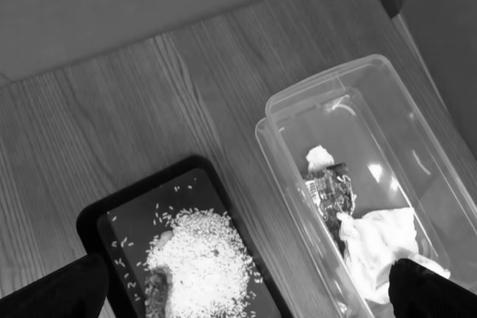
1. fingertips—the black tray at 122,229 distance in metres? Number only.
0.356
